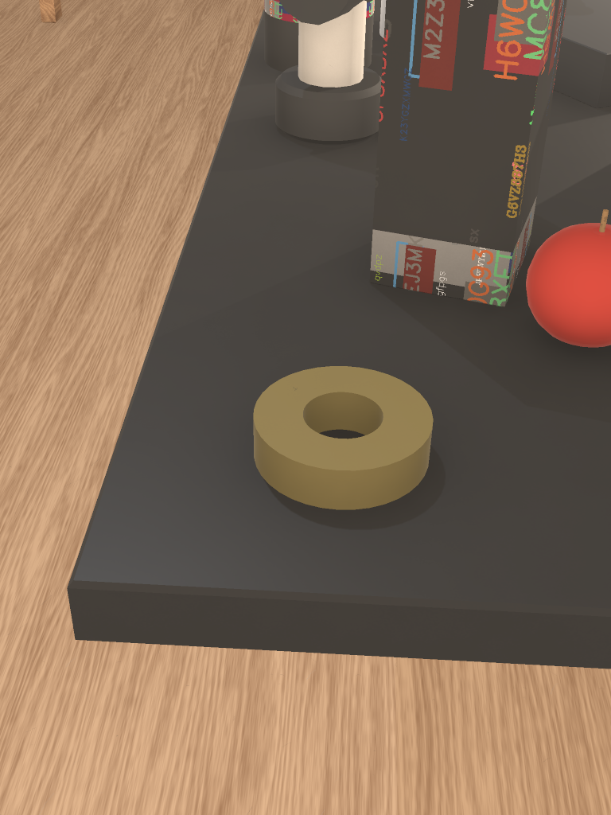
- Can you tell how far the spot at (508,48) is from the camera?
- Approximately 45.7 centimeters.
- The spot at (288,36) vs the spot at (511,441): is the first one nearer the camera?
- No.
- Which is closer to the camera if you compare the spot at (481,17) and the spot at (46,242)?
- The spot at (481,17).
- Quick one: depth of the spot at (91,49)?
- Approximately 336.4 centimeters.
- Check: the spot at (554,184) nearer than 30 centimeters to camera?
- No.
